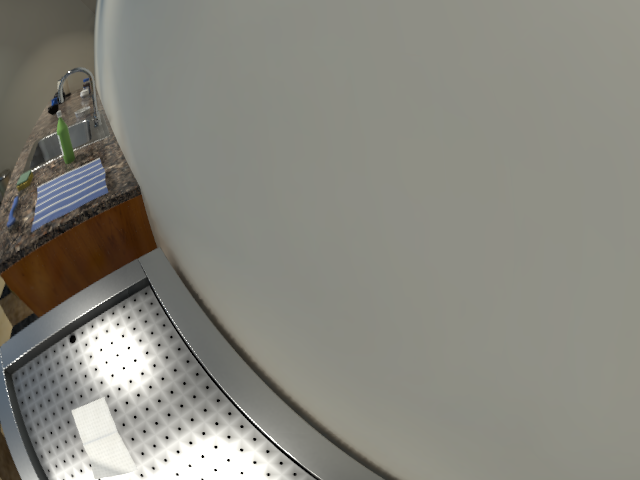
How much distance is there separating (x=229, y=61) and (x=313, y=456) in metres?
0.573

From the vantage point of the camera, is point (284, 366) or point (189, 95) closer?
point (189, 95)

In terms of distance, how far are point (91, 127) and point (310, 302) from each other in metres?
1.532

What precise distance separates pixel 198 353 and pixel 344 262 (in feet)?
1.450

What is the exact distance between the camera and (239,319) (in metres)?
0.384

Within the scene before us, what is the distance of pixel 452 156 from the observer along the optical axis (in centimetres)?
8.5

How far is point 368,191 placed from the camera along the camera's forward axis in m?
0.120

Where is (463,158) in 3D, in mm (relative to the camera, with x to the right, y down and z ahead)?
(57, -32, 83)

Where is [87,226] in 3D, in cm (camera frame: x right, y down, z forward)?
(-69.6, -4.0, 50.7)

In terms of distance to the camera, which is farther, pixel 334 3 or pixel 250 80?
pixel 250 80

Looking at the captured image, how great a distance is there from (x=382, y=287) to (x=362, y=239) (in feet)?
0.105

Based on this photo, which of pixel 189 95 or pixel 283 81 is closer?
pixel 283 81

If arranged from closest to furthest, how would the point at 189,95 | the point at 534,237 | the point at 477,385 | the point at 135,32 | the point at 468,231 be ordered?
1. the point at 534,237
2. the point at 468,231
3. the point at 477,385
4. the point at 189,95
5. the point at 135,32

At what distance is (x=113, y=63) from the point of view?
47.3 centimetres

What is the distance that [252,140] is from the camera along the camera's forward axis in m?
0.162

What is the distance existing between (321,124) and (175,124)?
23.5 centimetres

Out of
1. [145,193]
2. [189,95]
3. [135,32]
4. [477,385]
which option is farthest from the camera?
[145,193]

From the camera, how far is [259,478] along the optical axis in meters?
0.301

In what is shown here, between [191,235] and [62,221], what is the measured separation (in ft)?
1.752

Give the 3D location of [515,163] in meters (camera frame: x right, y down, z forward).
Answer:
(0.073, -0.028, 0.069)

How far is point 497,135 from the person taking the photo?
6.9 centimetres

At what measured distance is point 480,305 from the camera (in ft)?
0.334

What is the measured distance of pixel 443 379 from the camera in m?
0.138
